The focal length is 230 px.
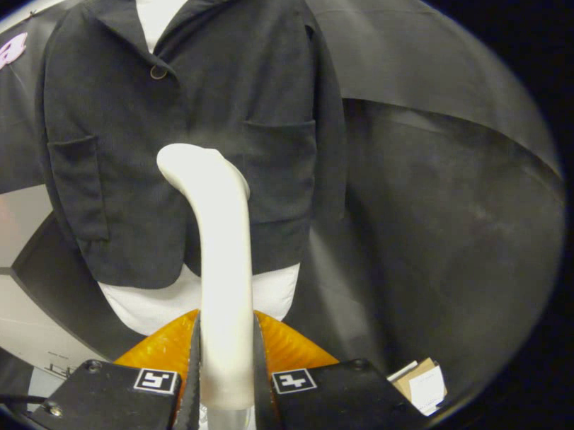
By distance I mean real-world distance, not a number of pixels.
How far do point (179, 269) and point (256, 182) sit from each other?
0.564 feet

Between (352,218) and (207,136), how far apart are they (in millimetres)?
563

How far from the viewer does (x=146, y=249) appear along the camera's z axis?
0.251 meters

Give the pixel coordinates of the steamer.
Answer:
(217, 246)

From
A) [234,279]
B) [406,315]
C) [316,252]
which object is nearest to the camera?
[234,279]

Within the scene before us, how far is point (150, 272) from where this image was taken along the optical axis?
0.263 m

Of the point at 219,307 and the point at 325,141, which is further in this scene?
the point at 325,141

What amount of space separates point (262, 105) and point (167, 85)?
11.3 centimetres

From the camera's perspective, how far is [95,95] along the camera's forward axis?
150 millimetres

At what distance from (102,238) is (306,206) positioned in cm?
29.3

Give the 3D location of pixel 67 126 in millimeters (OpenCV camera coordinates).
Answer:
(-244, -128, 151)

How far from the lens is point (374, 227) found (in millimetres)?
627

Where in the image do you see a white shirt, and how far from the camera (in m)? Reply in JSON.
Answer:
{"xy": [158, 302], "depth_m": 0.297}

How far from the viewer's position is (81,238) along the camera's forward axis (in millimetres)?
215

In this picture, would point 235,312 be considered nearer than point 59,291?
Yes

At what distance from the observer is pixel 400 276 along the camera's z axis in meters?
0.568

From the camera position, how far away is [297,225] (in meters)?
0.339

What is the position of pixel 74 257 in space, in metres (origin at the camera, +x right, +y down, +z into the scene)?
(-0.366, 0.085, 0.264)

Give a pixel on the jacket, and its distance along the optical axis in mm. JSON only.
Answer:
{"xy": [168, 105], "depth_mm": 196}

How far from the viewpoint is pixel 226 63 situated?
0.197 meters
